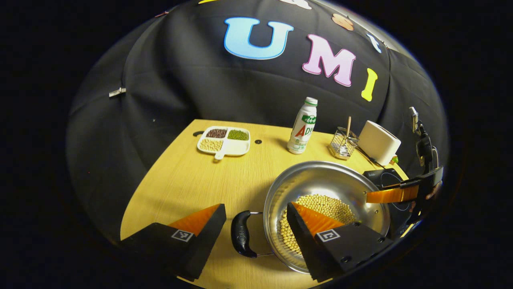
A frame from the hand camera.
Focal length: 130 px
### Tell me how far into the scene the bottle at (307,114) sits, measured from the camera. Answer in inches.
13

### Confirm or deny: the bottle at (307,114) is wider than 2 inches.
Yep.

